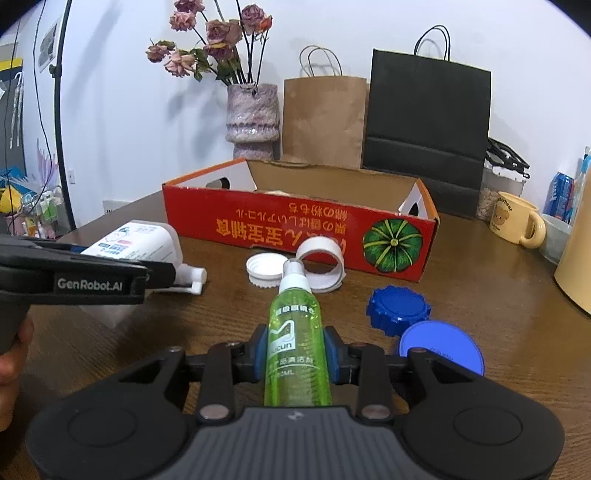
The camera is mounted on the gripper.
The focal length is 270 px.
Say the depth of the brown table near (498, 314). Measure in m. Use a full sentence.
Looking through the camera, the brown table near (498, 314) is about 0.23 m away.
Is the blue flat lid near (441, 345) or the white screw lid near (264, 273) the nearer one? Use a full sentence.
In the depth comparison of the blue flat lid near (441, 345) and the white screw lid near (264, 273), the closer one is the blue flat lid.
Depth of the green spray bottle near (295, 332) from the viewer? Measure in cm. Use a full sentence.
The estimated depth of the green spray bottle near (295, 332) from the camera is 13 cm.
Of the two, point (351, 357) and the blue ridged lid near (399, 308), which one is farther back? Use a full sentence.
Out of point (351, 357) and the blue ridged lid near (399, 308), the one further from the camera is the blue ridged lid near (399, 308).
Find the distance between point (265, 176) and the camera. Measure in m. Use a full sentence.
Point (265, 176) has a depth from the camera of 0.52 m.
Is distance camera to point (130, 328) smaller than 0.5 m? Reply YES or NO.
YES
